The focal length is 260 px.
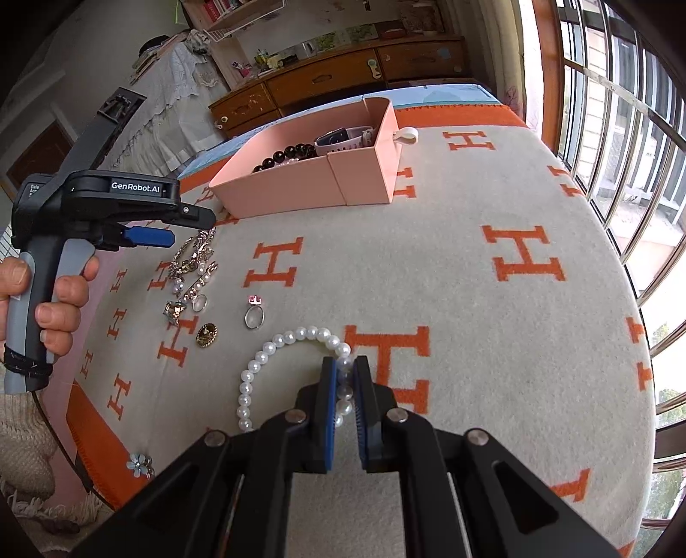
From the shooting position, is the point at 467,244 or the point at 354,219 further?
the point at 354,219

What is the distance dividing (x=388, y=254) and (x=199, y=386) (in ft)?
0.51

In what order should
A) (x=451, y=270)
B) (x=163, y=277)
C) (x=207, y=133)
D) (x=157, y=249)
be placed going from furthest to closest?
(x=207, y=133) > (x=157, y=249) > (x=163, y=277) > (x=451, y=270)

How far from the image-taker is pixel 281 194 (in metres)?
0.21

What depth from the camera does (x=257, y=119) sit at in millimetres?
989

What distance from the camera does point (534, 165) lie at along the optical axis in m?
0.16

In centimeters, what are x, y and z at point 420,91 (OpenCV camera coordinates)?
(12.8, -34.1, 32.7)

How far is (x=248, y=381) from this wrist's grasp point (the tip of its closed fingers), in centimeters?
6.2

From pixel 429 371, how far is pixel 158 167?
5.698ft

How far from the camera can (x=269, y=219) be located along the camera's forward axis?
226 millimetres

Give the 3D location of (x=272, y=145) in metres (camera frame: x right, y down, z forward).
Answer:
(-0.091, -0.189, 0.283)

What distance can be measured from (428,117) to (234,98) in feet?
3.67

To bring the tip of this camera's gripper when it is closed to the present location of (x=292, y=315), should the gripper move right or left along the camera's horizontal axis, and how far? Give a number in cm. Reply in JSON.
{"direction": "left", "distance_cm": 3.3}

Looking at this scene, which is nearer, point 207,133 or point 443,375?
point 443,375

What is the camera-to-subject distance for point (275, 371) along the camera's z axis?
0.14 metres

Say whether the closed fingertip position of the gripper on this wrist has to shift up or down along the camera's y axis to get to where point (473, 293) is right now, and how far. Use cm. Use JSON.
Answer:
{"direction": "up", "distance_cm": 3.8}

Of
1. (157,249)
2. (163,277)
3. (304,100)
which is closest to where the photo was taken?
(163,277)

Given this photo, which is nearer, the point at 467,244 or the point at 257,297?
the point at 467,244

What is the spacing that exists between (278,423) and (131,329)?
270mm

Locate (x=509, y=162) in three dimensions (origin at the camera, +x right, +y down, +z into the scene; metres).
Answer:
(0.145, -0.117, 0.174)

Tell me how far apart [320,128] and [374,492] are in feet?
1.08

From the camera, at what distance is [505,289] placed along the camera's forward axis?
0.12 meters

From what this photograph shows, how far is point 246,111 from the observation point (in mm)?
949

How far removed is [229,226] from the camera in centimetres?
24.7

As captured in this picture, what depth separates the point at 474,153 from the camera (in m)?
0.19

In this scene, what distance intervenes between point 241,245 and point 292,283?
8.1 centimetres

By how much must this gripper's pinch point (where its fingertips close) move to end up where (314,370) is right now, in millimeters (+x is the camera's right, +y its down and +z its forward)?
(-17, 4, 8)
